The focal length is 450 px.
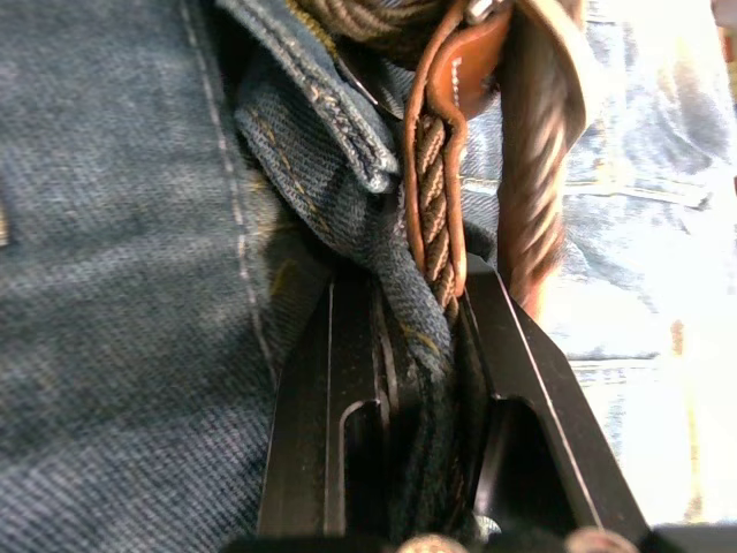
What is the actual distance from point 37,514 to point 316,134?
65 mm

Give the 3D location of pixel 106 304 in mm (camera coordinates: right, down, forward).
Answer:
(-39, 5, 66)

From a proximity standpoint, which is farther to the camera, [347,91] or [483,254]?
[483,254]

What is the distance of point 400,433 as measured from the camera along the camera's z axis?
66mm

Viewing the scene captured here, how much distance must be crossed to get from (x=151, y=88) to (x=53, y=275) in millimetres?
35

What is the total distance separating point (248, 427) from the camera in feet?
0.241

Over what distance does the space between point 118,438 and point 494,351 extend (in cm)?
5.4

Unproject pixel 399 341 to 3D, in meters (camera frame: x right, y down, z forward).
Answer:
(0.004, 0.010, 0.067)

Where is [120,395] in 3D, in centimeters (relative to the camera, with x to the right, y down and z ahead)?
(-3.6, 1.8, 6.5)

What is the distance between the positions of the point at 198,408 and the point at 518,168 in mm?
63

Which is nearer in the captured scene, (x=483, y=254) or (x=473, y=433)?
(x=473, y=433)

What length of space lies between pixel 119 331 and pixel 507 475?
0.193 feet

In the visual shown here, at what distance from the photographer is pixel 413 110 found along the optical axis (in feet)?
0.211

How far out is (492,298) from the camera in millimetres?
69

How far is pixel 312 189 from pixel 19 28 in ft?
0.155

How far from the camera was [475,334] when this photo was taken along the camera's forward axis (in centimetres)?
6.3

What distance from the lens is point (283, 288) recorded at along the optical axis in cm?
8.4

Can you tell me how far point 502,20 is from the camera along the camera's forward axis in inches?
2.50

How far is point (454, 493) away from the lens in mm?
65

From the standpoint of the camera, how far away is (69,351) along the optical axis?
0.206 feet
